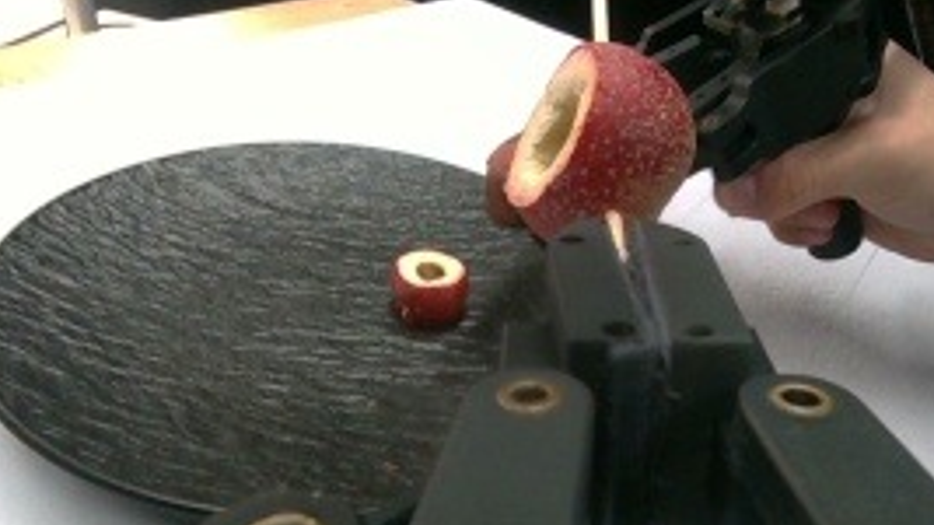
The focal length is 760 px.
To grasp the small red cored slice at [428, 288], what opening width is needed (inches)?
1.0 inches.
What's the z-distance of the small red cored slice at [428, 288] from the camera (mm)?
266 millimeters.
